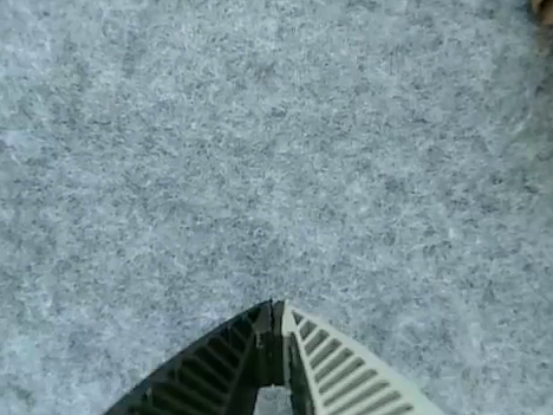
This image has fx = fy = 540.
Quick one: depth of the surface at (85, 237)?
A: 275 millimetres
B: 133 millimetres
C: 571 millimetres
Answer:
B
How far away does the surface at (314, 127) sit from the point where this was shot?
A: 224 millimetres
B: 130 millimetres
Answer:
B
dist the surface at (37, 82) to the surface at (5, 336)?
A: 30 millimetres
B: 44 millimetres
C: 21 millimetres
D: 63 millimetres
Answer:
D
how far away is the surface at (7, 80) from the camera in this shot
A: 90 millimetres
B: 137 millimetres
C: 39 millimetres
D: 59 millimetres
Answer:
B
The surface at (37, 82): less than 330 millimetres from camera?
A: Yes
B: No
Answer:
A
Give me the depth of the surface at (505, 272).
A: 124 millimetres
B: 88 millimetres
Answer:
A
